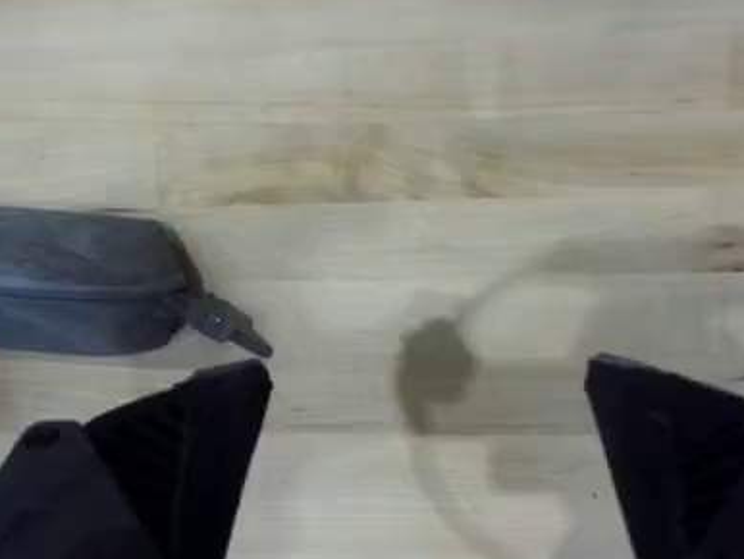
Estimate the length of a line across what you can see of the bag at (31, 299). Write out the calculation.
Physical span ≈ 8.0 cm
Opposite edges: (28, 349), (38, 209)
Span in the image = sqrt((38 - 28)^2 + (349 - 209)^2) = 140 px
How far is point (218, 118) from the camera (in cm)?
42.7
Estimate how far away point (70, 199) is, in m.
0.438
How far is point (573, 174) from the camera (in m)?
0.403
